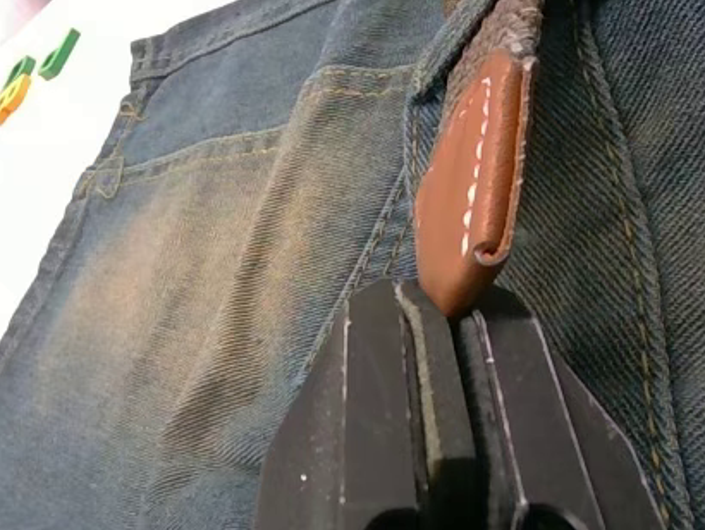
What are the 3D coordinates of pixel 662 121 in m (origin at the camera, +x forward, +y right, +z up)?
(0.109, 0.051, 0.024)

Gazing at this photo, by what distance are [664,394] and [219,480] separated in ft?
0.35

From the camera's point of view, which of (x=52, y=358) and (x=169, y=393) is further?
(x=52, y=358)

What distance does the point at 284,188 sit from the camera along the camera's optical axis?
20.2cm

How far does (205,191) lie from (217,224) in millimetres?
23

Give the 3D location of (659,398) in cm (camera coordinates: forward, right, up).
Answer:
(9.3, 4.3, -1.9)

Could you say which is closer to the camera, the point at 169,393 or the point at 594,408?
the point at 594,408

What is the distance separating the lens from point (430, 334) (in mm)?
74

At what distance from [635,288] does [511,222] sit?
0.123 feet

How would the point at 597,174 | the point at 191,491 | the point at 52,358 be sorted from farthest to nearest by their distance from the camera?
the point at 52,358 → the point at 191,491 → the point at 597,174

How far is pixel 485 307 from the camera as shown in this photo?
0.259ft

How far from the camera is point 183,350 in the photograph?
201 mm

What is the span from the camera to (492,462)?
61mm

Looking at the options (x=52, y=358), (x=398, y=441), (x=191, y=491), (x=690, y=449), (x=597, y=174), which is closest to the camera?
(x=398, y=441)

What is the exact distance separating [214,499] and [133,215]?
150 millimetres

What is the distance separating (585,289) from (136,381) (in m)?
0.15

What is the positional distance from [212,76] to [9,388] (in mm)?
151

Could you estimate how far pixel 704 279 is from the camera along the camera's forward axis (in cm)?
9.6

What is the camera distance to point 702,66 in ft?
0.35

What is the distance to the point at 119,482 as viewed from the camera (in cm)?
18.5

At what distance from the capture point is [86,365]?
23.9 centimetres

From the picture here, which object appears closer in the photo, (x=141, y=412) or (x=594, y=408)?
(x=594, y=408)

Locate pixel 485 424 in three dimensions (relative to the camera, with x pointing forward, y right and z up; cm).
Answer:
(6.4, 1.3, -1.5)
